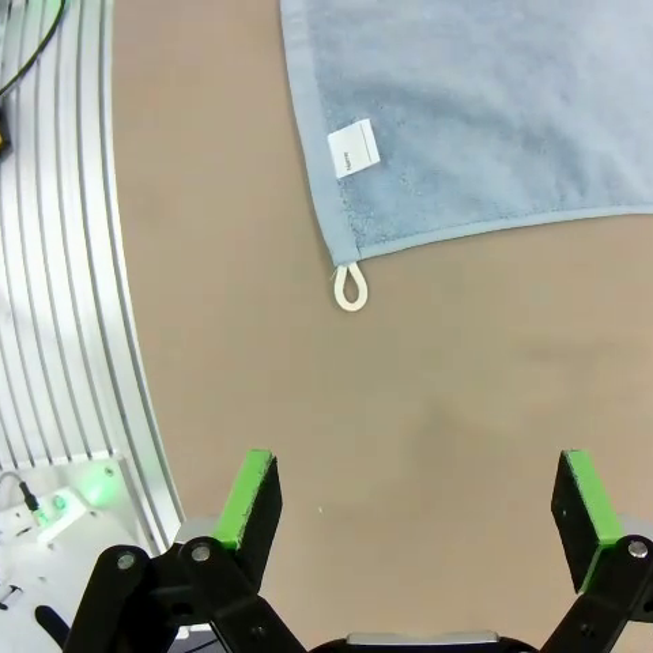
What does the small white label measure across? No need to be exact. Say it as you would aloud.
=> three centimetres
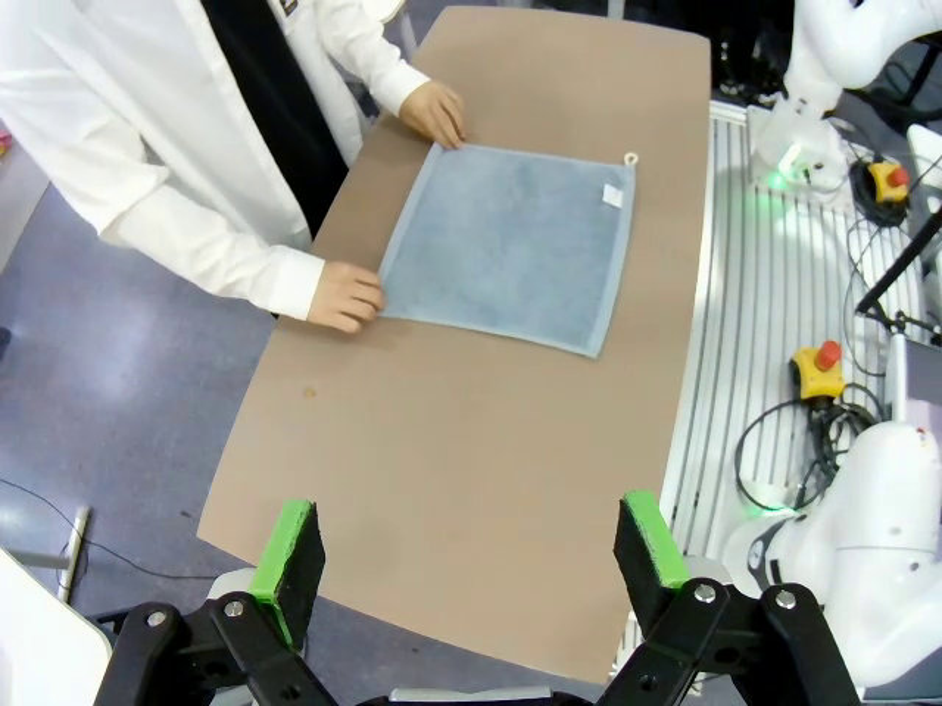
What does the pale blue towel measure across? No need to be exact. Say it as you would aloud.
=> thirty-five centimetres
